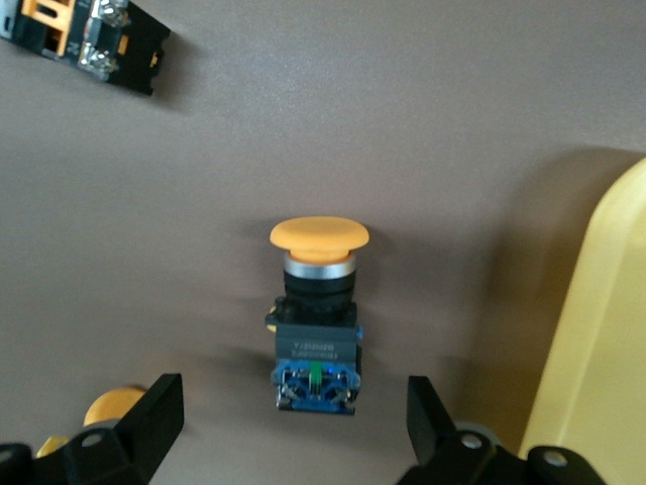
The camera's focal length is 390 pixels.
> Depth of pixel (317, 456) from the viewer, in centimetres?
Around 20.2 centimetres
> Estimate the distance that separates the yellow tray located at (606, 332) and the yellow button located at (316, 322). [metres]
Around 0.130 metres
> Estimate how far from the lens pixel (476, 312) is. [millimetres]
Around 176 millimetres
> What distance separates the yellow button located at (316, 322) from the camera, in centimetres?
Around 15.6 centimetres
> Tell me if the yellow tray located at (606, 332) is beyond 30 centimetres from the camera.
No
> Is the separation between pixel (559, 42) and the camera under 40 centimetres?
Yes
